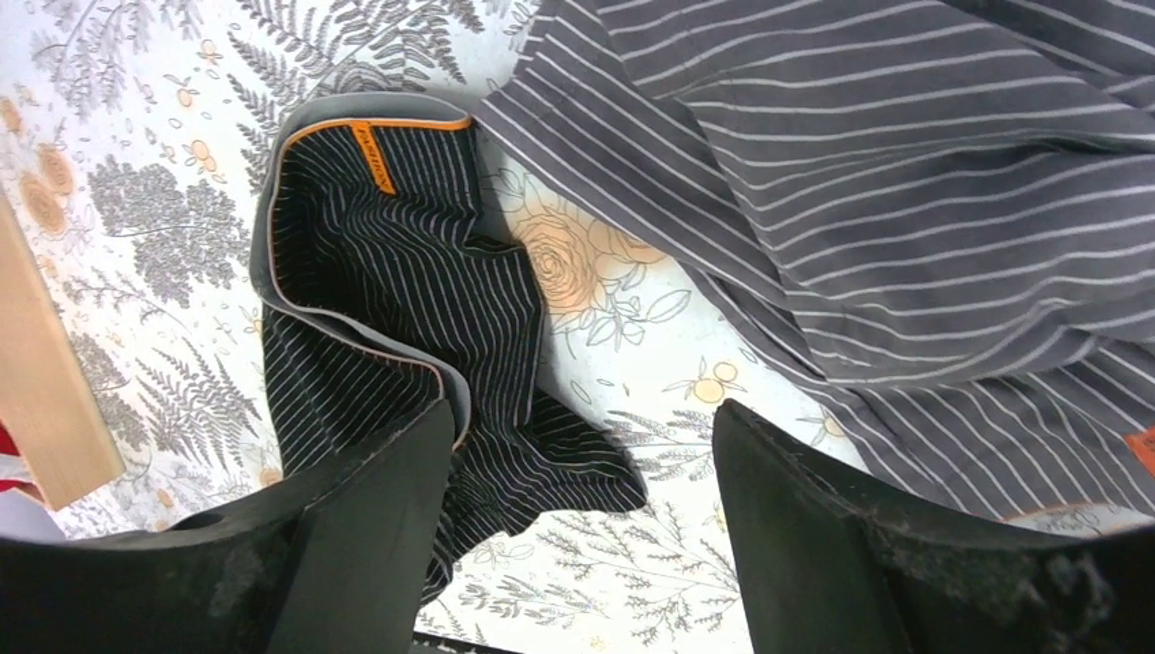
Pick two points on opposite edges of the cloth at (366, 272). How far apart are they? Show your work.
True size ≈ 21.6 cm
Endpoints: (292, 115), (491, 535)
Size in pixels = √((491 - 292)² + (535 - 115)²) = 465 px
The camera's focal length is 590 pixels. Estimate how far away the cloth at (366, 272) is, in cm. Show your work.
Depth = focal length × true size / size in pixels = 590 × 21.6 / 465 = 27.4 cm
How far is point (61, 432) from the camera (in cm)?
44.7
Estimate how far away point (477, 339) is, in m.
0.245
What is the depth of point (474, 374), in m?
0.250
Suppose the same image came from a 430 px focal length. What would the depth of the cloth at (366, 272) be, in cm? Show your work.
Depth = focal length × true size / size in pixels = 430 × 21.6 / 465 = 20.0 cm
